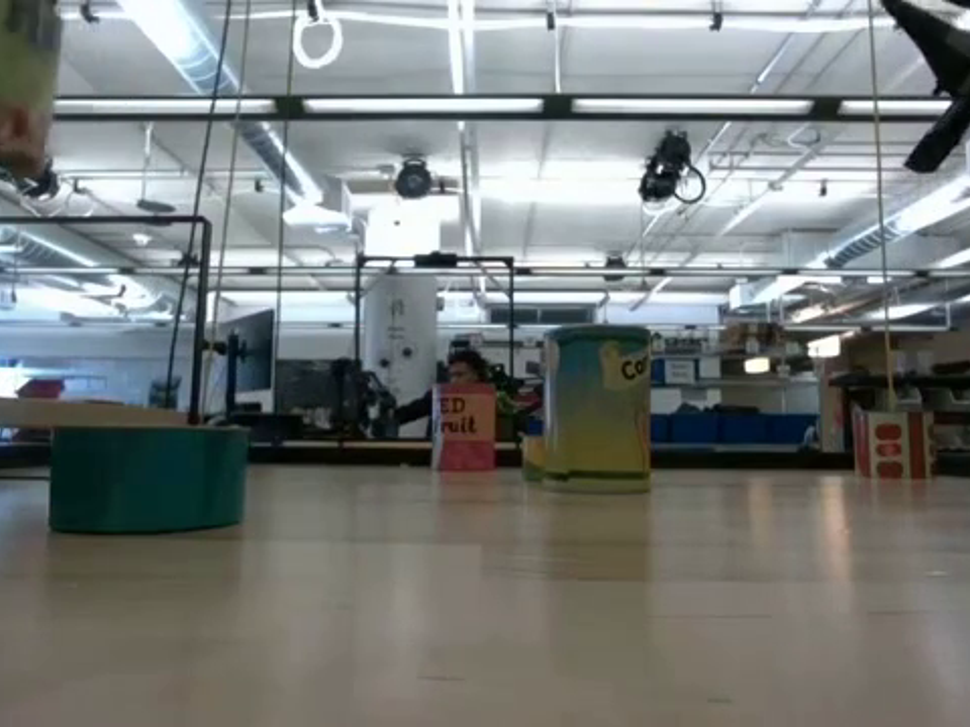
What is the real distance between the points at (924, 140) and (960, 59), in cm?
5.3
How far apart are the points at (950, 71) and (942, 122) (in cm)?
4.8
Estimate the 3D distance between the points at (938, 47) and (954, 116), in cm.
5.5
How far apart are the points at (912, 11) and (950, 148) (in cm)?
9.7
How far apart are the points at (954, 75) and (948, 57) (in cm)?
1.9
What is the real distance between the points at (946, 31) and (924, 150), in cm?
7.7
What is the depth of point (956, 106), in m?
0.459
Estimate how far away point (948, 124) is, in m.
0.467
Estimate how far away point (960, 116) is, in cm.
46.0
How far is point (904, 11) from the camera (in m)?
0.446
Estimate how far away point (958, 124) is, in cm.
45.6
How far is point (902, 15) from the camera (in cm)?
44.6
